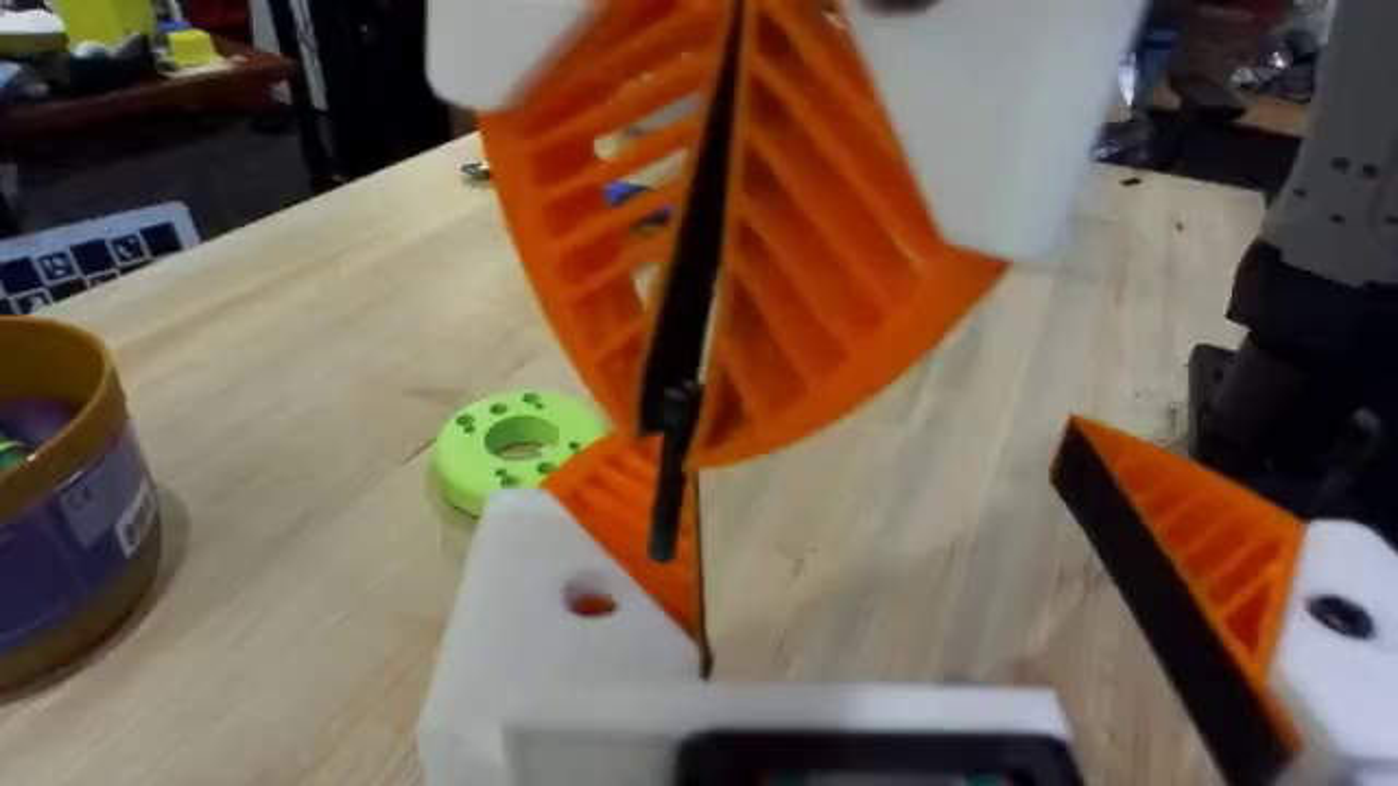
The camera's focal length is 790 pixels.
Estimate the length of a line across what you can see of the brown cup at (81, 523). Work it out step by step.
True size ≈ 13.2 cm
Edge pixels: (81, 330), (81, 653)
Size in the image = 653 - 330 = 323 px
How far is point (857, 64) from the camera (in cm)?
11.0
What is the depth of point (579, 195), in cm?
14.3
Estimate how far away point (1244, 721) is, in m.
0.134
